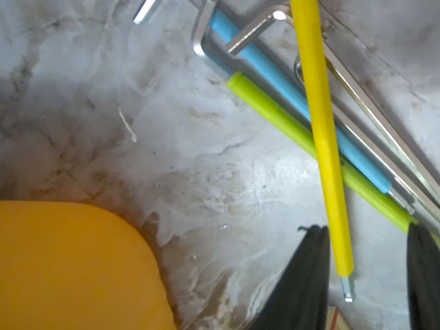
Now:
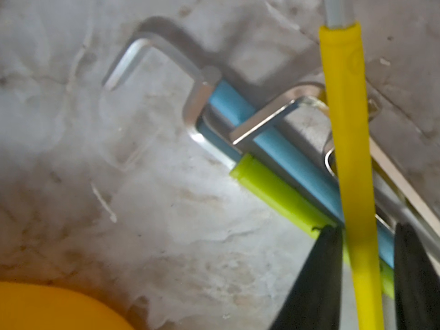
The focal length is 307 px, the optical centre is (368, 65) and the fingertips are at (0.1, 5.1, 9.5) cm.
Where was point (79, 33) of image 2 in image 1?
out of view
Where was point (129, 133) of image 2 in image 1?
[150, 61]
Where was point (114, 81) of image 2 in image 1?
[141, 16]
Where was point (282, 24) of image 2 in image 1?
out of view
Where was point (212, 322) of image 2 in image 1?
[211, 233]
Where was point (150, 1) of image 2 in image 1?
out of view
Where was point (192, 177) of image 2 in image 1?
[197, 97]
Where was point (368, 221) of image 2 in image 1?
[325, 108]
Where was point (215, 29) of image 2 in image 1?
out of view
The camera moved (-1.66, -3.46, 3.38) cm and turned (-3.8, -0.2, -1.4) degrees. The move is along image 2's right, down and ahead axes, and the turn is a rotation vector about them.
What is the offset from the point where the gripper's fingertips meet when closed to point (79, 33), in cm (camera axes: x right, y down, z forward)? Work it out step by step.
Same point in image 1: out of view, so can't triangulate
Depth by eye ≈ 9.3 cm
Right of the camera = (x - centre x) × depth / focal length = (79 - 368) × 9.3 / 307 = -8.8 cm
Down from the camera = (y - centre y) × depth / focal length = (33 - 65) × 9.3 / 307 = -1.0 cm
Offset = (right, down, depth) - fingertips = (-8.8, -1.0, 9.3) - (0.1, 5.1, 9.5) = (-8.9, -6.1, -0.2) cm
Is that point where the fingertips would close? no
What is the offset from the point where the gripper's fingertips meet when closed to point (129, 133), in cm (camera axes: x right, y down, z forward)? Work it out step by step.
Same point in image 1: (150, 61)
Lens distortion: small
With the camera's turn undone = (150, 61) rotated by (3.8, 0.2, 1.4) degrees = (151, 35)
Shift in y = 35 - 133 = -98 px
Pixels from centre = 35 - 65 = -30 px
Depth = (focal length × move down - pixels from centre × move ahead) / shift = (307 × (-3.46) - (-30) × 3.38) / (-98) = (-1062.22 - (-101.4)) / (-98) = -960.82 / (-98) = 9.8 cm
Right of the camera ≈ -7.7 cm
Down from the camera ≈ 2.0 cm
Offset = (right, down, depth) - fingertips = (-7.7, 2.0, 9.8) - (0.1, 5.1, 9.5) = (-7.8, -3.1, 0.3) cm
Is that point where the fingertips would close? no
